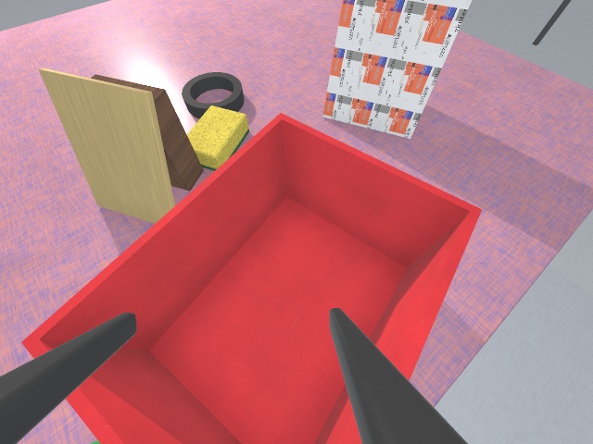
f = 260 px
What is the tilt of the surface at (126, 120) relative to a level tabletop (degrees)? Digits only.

67

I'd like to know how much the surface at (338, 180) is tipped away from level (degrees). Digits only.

90

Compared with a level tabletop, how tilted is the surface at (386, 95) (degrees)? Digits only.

73

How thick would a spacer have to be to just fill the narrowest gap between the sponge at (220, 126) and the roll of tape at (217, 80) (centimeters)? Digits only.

0.6

